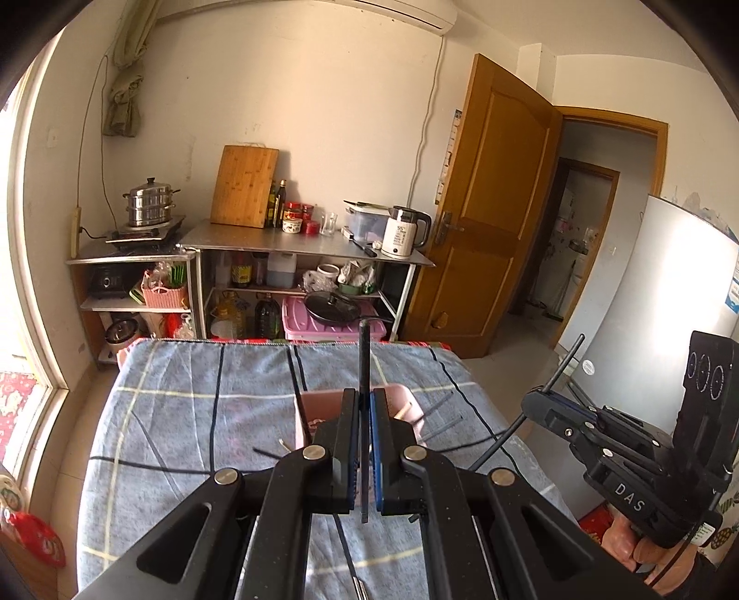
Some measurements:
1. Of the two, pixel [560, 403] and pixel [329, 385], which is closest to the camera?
pixel [560, 403]
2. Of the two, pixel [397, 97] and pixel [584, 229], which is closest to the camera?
pixel [397, 97]
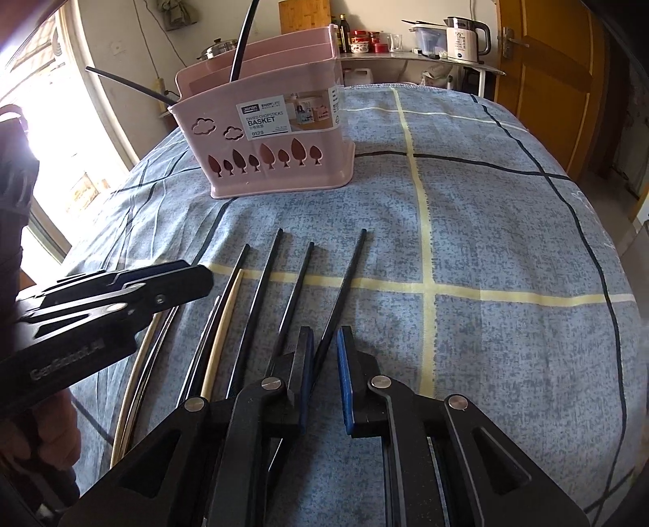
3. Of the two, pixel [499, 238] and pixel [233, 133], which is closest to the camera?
pixel [499, 238]
